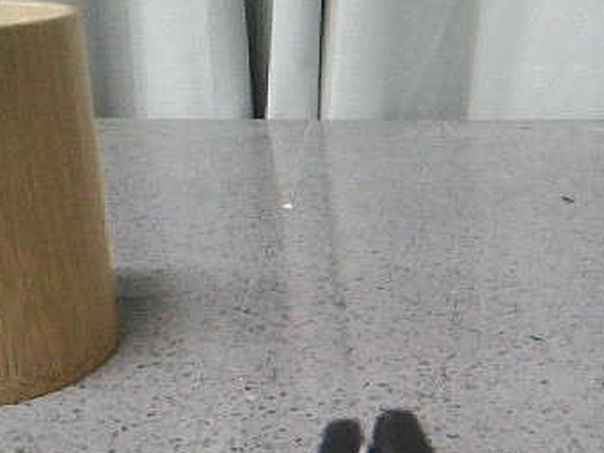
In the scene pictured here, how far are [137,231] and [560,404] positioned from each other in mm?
253

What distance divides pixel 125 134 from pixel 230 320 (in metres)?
0.32

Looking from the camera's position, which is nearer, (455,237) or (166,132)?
(455,237)

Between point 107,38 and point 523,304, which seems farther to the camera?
point 107,38

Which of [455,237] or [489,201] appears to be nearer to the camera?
[455,237]

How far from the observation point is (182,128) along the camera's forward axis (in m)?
0.66

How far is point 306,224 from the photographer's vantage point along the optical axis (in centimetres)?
47.0

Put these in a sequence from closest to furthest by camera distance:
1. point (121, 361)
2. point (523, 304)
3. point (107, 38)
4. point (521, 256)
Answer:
1. point (121, 361)
2. point (523, 304)
3. point (521, 256)
4. point (107, 38)

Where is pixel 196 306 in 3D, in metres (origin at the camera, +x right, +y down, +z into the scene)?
(-0.045, 0.034, 0.380)

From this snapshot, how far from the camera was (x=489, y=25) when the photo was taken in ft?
2.25

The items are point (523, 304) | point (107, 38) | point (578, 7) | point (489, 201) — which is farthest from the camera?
point (107, 38)

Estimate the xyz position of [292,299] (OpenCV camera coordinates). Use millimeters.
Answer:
(-4, 32, 383)

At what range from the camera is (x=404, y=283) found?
1.294ft

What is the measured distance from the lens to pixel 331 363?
33.0 centimetres

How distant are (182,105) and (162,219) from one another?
0.23 meters

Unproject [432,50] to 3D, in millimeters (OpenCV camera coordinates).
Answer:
(103, -138, 685)

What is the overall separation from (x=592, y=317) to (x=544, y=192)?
162 mm

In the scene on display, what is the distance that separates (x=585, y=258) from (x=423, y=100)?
310 mm

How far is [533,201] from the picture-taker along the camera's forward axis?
1.610ft

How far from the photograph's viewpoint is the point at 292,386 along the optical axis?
315mm

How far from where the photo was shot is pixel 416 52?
679 mm

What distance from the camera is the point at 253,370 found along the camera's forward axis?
0.33 meters

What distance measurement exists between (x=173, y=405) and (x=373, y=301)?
0.11 m
